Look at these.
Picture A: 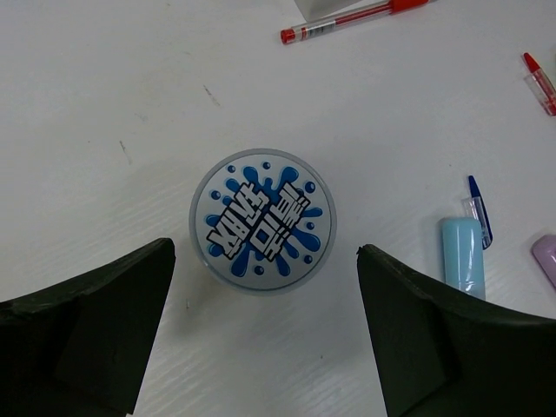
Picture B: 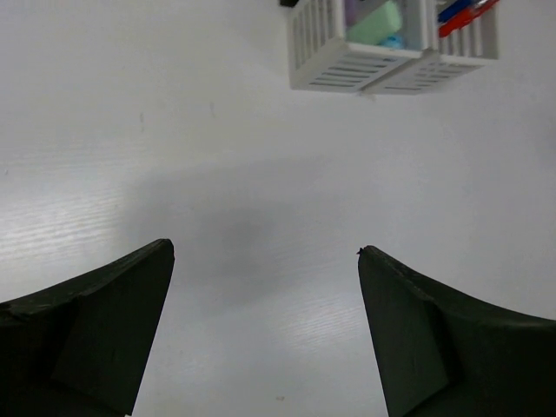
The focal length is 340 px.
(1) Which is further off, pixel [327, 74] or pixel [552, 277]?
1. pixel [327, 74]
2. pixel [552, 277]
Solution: 2
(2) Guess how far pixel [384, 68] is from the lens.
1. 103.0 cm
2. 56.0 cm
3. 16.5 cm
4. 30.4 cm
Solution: 4
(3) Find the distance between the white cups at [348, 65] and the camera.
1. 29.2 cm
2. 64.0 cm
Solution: 1
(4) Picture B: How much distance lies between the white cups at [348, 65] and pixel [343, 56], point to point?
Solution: 2.1 cm
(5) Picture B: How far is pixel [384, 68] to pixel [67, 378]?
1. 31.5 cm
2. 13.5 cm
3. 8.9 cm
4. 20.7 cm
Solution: 1
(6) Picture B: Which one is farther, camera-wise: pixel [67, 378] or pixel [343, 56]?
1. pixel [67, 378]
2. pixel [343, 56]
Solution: 2
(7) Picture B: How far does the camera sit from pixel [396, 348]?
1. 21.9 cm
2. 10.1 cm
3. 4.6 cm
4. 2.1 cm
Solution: 2
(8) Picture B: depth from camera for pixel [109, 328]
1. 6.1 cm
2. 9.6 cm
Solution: 2
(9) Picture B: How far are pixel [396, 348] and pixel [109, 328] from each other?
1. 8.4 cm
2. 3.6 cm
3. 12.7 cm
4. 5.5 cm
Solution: 1
